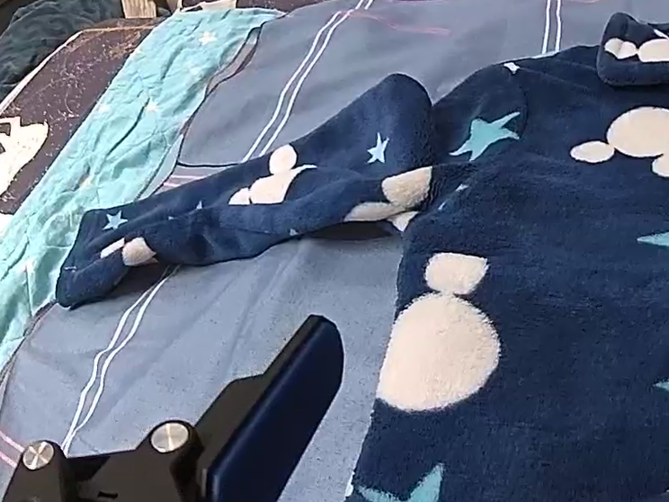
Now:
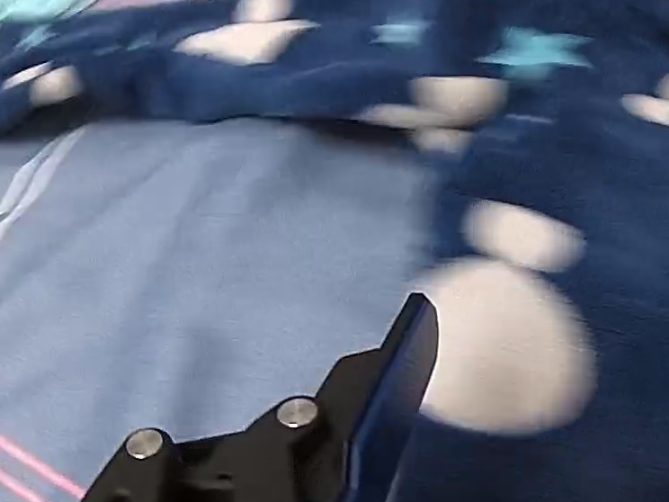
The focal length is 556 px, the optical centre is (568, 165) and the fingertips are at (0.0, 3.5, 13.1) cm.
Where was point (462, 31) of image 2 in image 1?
[427, 136]
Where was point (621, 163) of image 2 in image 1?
[552, 201]
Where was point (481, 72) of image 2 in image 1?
[441, 162]
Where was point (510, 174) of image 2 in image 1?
[445, 231]
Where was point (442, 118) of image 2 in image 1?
[401, 203]
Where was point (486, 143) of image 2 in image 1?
[428, 213]
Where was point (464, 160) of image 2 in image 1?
[413, 230]
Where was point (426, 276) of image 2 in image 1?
[401, 319]
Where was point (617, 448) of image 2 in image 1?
[530, 412]
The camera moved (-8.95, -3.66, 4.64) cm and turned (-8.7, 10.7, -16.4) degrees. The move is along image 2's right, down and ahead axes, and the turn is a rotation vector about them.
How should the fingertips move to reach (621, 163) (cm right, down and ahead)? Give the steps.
Match in image 1: (552, 201)
Lens distortion: small
Without the rotation = (552, 201) rotated by (8.7, -10.7, 16.4) degrees = (450, 96)
Disparity in x = 450 - 621 = -171 px
Pixels from centre = 450 - 568 = -118 px
Depth = (focal length × move right - pixels from centre × move ahead) / disparity = (556 × (-8.95) - (-118) × 4.64) / (-171) = (-4976.2 - (-547.52)) / (-171) = -4428.68 / (-171) = 25.9 cm
Right of the camera = (x - centre x) × depth / focal length = (621 - 568) × 25.9 / 556 = 2.5 cm
Down from the camera = (y - centre y) × depth / focal length = (163 - 165) × 25.9 / 556 = -0.1 cm
Offset = (right, down, depth) - fingertips = (2.5, -0.1, 25.9) - (0.0, 3.5, 13.1) = (2.5, -3.6, 12.8) cm
Between the fingers? no
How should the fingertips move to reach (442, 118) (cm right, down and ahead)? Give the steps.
Match in image 1: (401, 203)
Lens distortion: small
Without the rotation = (401, 203) rotated by (8.7, -10.7, 16.4) degrees = (287, 50)
Disparity in x = 287 - 442 = -155 px
Pixels from centre = 287 - 568 = -281 px
Depth = (focal length × move right - pixels from centre × move ahead) / disparity = (556 × (-8.95) - (-281) × 4.64) / (-155) = (-4976.2 - (-1303.84)) / (-155) = -3672.36 / (-155) = 23.7 cm
Right of the camera ≈ -5.5 cm
Down from the camera ≈ -2.1 cm
Offset = (right, down, depth) - fingertips = (-5.5, -2.1, 23.7) - (0.0, 3.5, 13.1) = (-5.5, -5.6, 10.6) cm
Between the fingers? no
